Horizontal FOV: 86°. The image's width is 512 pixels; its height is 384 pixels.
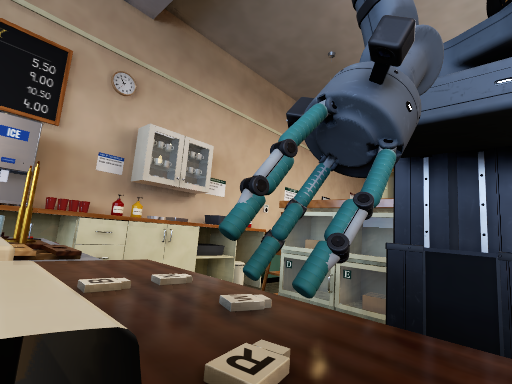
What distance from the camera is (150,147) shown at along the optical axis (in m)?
3.393

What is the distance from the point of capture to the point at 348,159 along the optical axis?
272 mm

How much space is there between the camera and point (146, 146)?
11.077 feet

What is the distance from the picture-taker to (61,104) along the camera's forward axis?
9.781ft

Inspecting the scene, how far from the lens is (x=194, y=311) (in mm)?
295

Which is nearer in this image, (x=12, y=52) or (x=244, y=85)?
(x=12, y=52)

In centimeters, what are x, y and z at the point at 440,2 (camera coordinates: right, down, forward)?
(237.4, -243.8, 351.6)

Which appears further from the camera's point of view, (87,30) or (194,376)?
(87,30)

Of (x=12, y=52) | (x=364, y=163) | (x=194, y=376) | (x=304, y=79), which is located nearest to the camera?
(x=194, y=376)

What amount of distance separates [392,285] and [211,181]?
4.006 m

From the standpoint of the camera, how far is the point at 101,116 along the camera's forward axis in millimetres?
3299

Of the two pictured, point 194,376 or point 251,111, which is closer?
point 194,376

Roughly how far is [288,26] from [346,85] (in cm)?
459.6

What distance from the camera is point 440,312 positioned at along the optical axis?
567 mm

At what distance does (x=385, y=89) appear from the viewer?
0.230 metres

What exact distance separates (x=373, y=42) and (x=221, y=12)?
456.0cm

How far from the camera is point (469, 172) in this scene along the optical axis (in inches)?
22.67

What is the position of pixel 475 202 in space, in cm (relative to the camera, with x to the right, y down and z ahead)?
(45.1, 2.2, 56.1)

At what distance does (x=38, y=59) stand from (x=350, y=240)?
3.827 metres

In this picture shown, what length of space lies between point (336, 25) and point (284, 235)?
184.56 inches

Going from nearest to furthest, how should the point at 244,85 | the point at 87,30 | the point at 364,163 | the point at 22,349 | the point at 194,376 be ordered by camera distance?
the point at 22,349
the point at 194,376
the point at 364,163
the point at 87,30
the point at 244,85

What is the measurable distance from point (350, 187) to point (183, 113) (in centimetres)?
597.6

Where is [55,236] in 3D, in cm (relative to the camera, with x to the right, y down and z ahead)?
(-213.0, 47.3, 290.2)
